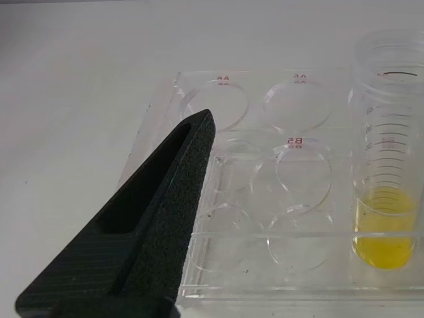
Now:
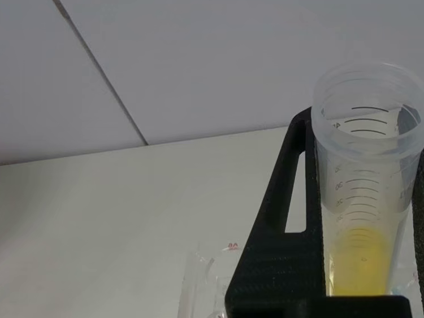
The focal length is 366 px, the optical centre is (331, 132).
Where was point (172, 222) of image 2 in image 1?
[163, 78]
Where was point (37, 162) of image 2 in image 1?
[21, 5]
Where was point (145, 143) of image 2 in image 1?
out of view
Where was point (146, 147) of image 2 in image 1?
[145, 0]
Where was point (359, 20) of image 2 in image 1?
out of view
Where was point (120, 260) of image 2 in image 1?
[97, 110]
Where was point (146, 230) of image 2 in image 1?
[132, 83]
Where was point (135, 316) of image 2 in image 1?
[106, 170]
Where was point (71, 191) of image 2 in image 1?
[54, 36]
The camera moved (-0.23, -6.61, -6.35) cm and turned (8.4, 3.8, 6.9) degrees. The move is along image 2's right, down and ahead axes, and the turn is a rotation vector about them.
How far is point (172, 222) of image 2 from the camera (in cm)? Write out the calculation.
In image 1: (163, 78)
Lens distortion: small
Without the rotation = (163, 78) rotated by (-8.4, -3.8, -6.9) degrees = (132, 154)
Disparity in y = 154 - 222 = -68 px
Pixels from centre = 154 - 132 = 22 px
Depth = (focal length × move down - pixels from centre × move ahead) / disparity = (366 × (-6.61) - 22 × (-6.35)) / (-68) = (-2419.26 - (-139.7)) / (-68) = -2279.56 / (-68) = 33.5 cm
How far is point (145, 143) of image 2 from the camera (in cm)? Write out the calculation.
In image 1: out of view, so can't triangulate
Depth ≈ 40.4 cm
